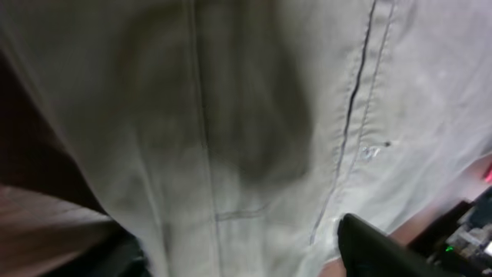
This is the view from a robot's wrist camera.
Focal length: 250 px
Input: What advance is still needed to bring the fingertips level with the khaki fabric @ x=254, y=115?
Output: The khaki fabric @ x=254, y=115: 1.1 cm.
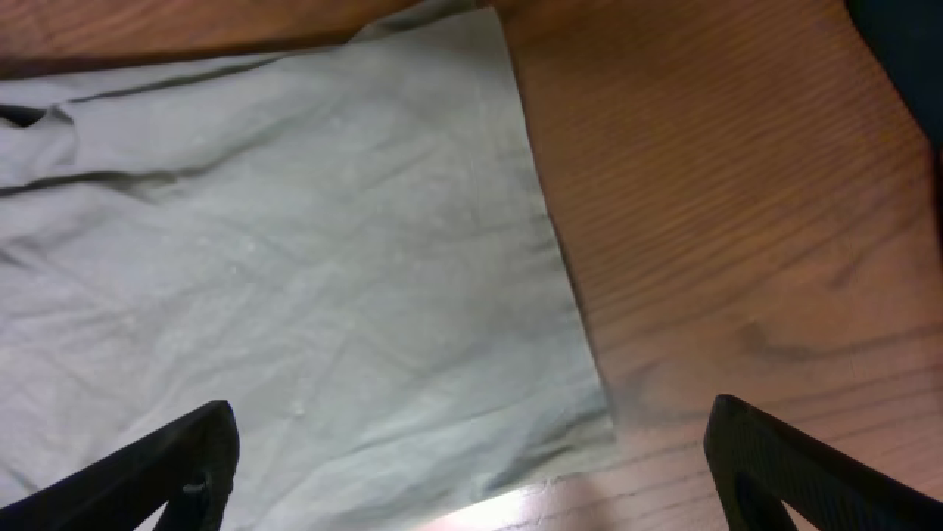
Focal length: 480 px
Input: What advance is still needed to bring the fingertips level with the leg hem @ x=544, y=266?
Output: The leg hem @ x=544, y=266: 15.5 cm.
